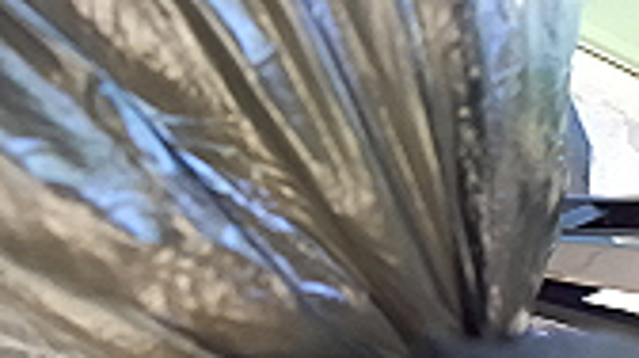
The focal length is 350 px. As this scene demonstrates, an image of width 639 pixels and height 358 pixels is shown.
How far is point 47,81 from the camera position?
0.311 ft

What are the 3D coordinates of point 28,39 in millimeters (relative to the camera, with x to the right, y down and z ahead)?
(-78, -37, 92)

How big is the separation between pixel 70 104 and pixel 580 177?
699mm

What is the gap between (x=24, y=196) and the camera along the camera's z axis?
93 mm

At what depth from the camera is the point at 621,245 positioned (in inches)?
8.48

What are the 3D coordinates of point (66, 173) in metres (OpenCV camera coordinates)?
(-0.071, -0.002, 0.096)

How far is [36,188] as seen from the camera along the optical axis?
0.09 m

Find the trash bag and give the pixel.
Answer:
[287, 180]

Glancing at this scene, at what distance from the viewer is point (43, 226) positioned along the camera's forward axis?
0.312 feet

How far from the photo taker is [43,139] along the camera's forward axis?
0.10 metres

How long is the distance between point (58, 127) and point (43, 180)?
1.5 cm

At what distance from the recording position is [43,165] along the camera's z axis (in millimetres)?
94

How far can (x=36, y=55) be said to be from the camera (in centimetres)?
9.3
